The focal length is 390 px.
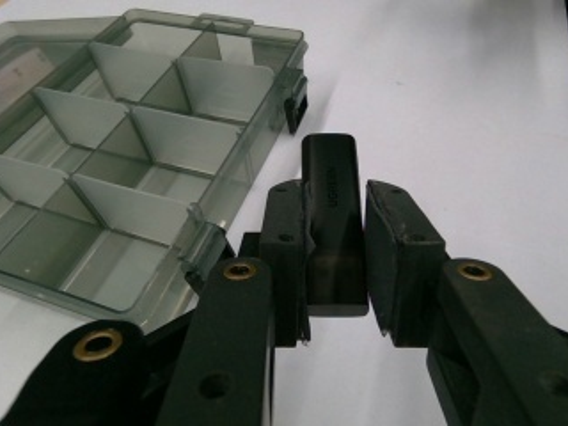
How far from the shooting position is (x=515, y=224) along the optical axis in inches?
7.56

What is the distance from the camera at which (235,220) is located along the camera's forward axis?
0.681 feet

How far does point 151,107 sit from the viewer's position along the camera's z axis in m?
0.22

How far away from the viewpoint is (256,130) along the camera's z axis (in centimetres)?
20.2

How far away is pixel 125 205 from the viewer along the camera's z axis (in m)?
0.18

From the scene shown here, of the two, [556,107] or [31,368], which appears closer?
[31,368]

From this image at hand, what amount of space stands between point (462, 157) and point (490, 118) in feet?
0.15

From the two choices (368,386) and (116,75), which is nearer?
(368,386)

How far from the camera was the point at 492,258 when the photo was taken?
0.596ft

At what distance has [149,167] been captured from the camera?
0.762ft

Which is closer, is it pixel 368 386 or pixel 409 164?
pixel 368 386

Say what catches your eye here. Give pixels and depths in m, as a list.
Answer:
- small black block (336,233): 0.099 m

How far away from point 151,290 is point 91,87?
0.18 m

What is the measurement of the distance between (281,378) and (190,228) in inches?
2.81

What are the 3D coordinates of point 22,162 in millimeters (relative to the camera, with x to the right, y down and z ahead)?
(-120, -23, 185)

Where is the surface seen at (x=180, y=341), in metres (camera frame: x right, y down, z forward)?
(-0.019, 0.023, 0.071)

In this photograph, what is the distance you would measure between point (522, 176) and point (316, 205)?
0.17m

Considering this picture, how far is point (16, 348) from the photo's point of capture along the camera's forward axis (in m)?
0.17
